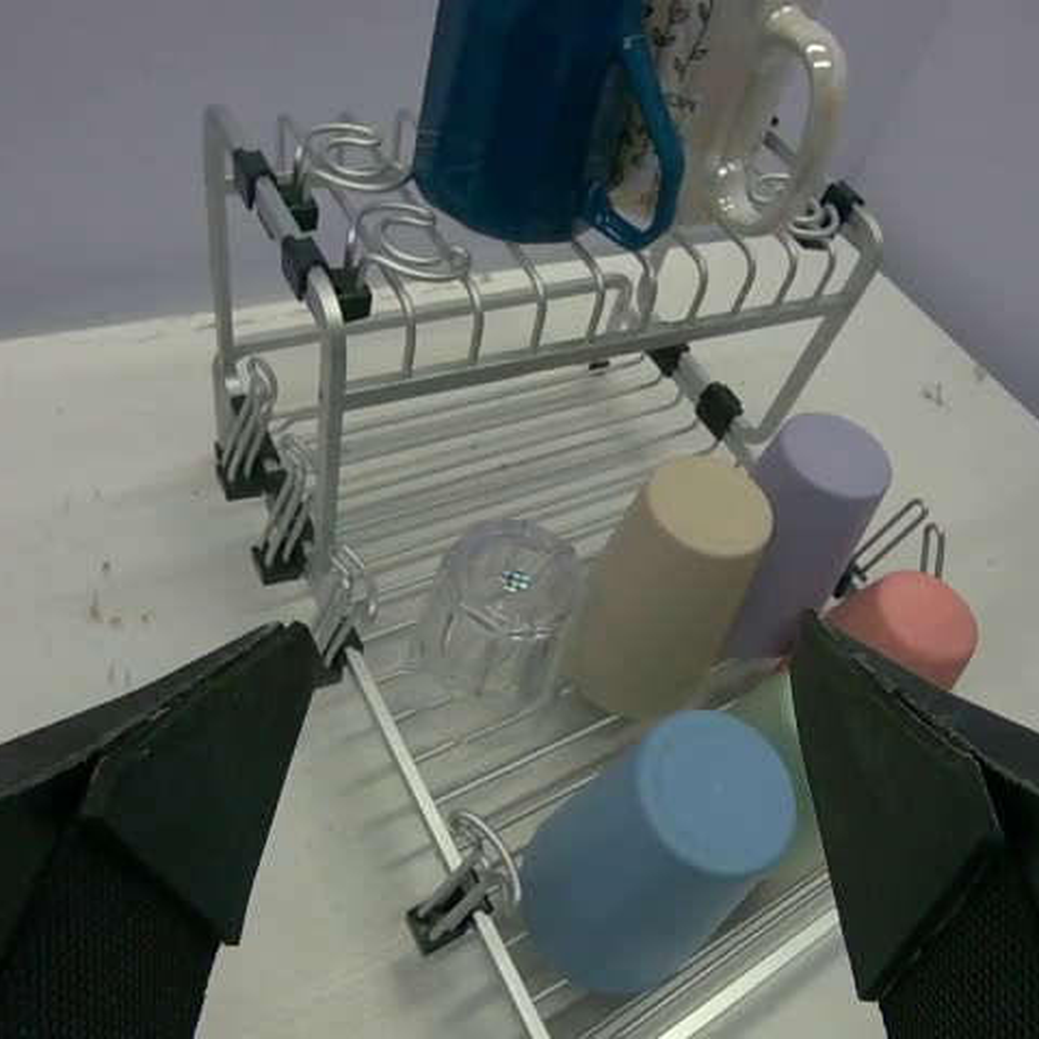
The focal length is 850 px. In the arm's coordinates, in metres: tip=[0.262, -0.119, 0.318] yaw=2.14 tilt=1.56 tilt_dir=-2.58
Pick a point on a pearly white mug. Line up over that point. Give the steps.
Pearly white mug: at (724, 53)
Where the gripper would land: (399, 1022)
Gap right in the picture ≈ 0.064 m
Gap up in the picture ≈ 0.277 m
Picture right, in the arm's axes = (cos(yaw), sin(yaw)) = (cos(2.14), sin(2.14)) = (-0.539, 0.842)
Picture up, in the arm's axes = (-sin(yaw), cos(yaw)) = (-0.842, -0.539)
Move = gap right * picture right + gap up * picture up = 0.064 * (-0.539, 0.842) + 0.277 * (-0.842, -0.539) = (-0.268, -0.095) m
Goal = tip + move = (0.262, -0.119) + (-0.268, -0.095) = (-0.006, -0.214) m
Distance to move = sqrt((-0.268)^2 + (-0.095)^2) = 0.284 m
Already lined up (within 0.02 m)? 0.284 >= 0.02, so no
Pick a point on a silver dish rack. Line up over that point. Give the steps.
Silver dish rack: at (563, 345)
Where the gripper would land: (399, 1022)
Gap right in the picture ≈ 0.027 m
Gap up in the picture ≈ 0.233 m
Picture right, in the arm's axes = (cos(yaw), sin(yaw)) = (cos(2.14), sin(2.14)) = (-0.539, 0.842)
Picture up, in the arm's axes = (-sin(yaw), cos(yaw)) = (-0.842, -0.539)
Move = gap right * picture right + gap up * picture up = 0.027 * (-0.539, 0.842) + 0.233 * (-0.842, -0.539) = (-0.211, -0.103) m
Goal = tip + move = (0.262, -0.119) + (-0.211, -0.103) = (0.051, -0.222) m
Distance to move = sqrt((-0.211)^2 + (-0.103)^2) = 0.235 m
Already lined up (within 0.02 m)? 0.235 >= 0.02, so no
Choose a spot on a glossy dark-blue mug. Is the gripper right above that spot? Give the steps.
Glossy dark-blue mug: at (535, 81)
Where the gripper would land: (399, 1022)
Gap right in the picture ≈ -0.008 m (measured parallel to the ground, though from here the point appears right of the landing spot)
Gap up in the picture ≈ 0.239 m
Picture right, in the arm's axes = (cos(yaw), sin(yaw)) = (cos(2.14), sin(2.14)) = (-0.539, 0.842)
Picture up, in the arm's axes = (-sin(yaw), cos(yaw)) = (-0.842, -0.539)
Move = gap right * picture right + gap up * picture up = -0.008 * (-0.539, 0.842) + 0.239 * (-0.842, -0.539) = (-0.197, -0.136) m
Goal = tip + move = (0.262, -0.119) + (-0.197, -0.136) = (0.065, -0.255) m
Distance to move = sqrt((-0.197)^2 + (-0.136)^2) = 0.239 m
Lined up (within 0.02 m)? 0.239 >= 0.02, so no
